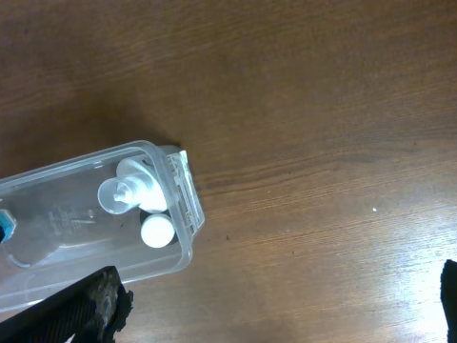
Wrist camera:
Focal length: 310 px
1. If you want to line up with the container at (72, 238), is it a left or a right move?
left
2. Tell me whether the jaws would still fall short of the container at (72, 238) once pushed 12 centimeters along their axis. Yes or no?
Yes
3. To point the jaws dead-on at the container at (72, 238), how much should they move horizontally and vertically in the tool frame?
27.0 centimeters left; 18.6 centimeters down
